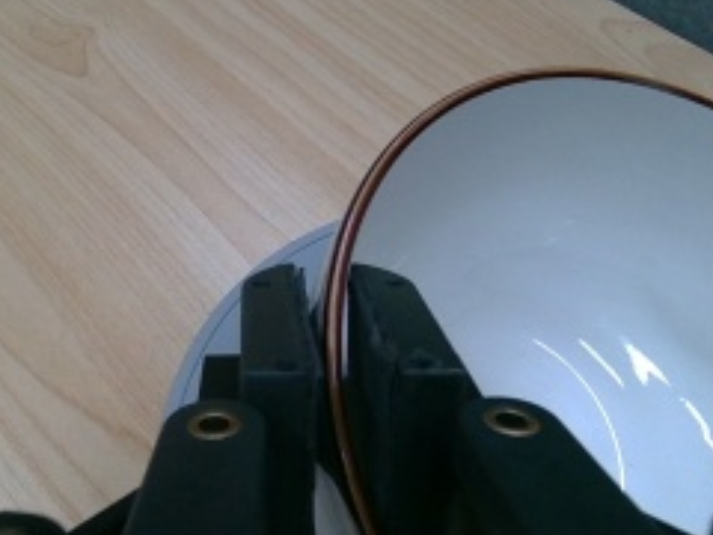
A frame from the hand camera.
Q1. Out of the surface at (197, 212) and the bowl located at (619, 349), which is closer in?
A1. the bowl located at (619, 349)

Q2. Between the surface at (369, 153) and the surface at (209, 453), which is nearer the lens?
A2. the surface at (209, 453)

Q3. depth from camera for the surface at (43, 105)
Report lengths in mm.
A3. 219 mm

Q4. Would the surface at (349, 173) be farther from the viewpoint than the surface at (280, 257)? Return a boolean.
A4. true

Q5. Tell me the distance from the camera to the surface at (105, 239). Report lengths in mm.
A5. 191 mm

